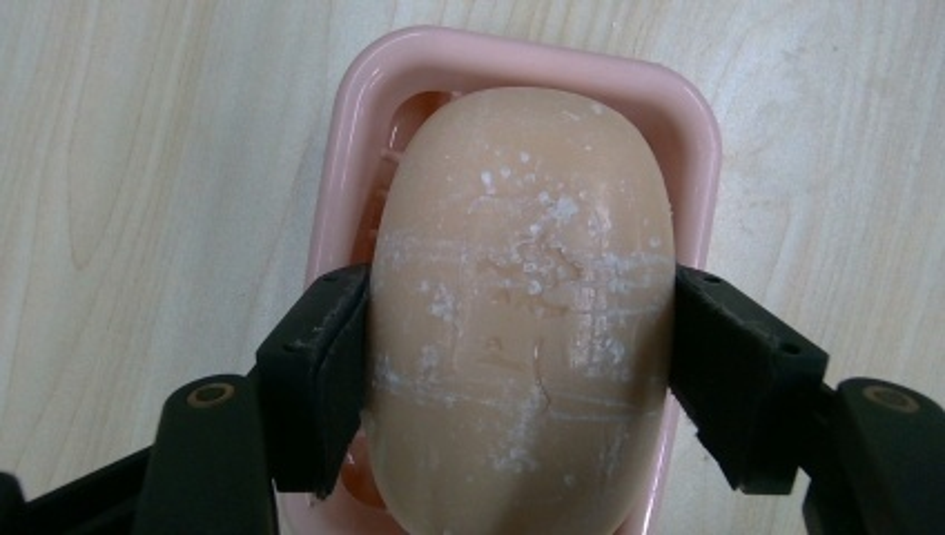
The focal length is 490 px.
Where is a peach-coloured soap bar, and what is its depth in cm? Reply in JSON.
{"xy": [527, 261], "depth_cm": 7.6}
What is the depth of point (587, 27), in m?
0.134
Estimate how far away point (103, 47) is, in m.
0.132
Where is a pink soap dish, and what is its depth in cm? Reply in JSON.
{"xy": [424, 65], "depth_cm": 10.7}
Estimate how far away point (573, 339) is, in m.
0.076
